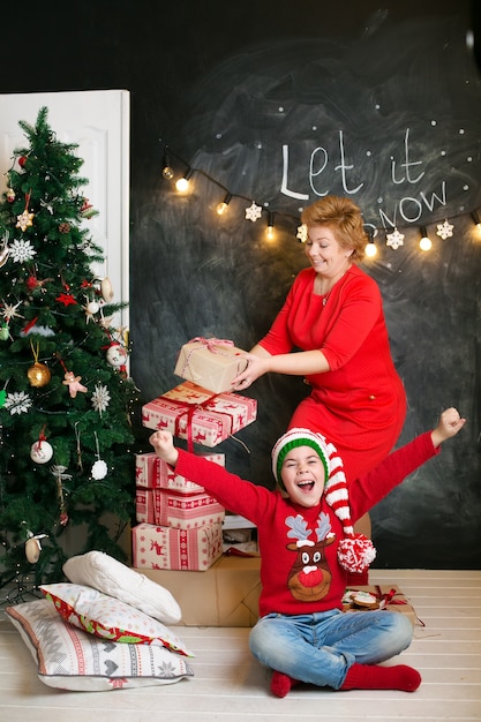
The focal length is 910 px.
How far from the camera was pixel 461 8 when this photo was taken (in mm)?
4211

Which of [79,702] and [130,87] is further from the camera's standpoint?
[130,87]

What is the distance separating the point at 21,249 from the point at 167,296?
3.05 ft

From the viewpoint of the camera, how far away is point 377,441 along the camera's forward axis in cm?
374

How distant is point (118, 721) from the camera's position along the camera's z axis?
2.63m

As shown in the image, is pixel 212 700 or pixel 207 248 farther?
pixel 207 248

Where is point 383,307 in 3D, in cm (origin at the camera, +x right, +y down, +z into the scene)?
(68, -25, 428)

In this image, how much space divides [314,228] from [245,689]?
5.98ft

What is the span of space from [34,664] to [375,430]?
1608 mm

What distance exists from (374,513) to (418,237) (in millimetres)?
1336

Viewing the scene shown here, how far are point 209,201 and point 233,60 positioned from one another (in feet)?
2.23

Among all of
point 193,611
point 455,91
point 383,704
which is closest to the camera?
point 383,704

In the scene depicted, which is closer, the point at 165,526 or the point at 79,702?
the point at 79,702

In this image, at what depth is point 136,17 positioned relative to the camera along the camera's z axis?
14.4 ft

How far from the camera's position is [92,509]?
424cm

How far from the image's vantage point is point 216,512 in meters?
3.66

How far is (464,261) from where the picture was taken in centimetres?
427

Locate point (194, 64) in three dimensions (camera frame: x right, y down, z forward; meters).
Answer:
(-0.22, -1.43, 4.35)

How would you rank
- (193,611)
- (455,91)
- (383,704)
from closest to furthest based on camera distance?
(383,704) → (193,611) → (455,91)

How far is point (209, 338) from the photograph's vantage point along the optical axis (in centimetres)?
400

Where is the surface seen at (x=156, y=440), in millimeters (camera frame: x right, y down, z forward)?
(-272, 256, 2928)

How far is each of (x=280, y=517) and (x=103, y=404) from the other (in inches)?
38.0

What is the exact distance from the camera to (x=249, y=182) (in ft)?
14.2
